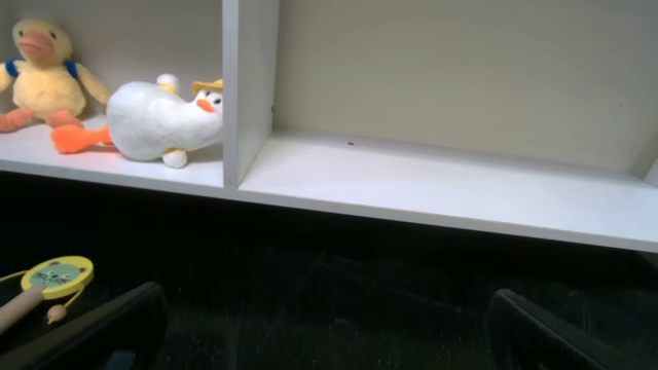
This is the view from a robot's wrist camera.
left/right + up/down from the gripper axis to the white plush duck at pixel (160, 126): left 6.5 inches / down 1.0 inches
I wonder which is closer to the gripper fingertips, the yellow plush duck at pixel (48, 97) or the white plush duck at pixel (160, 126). the white plush duck
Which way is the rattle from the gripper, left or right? left
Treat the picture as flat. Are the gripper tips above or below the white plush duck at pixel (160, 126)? below
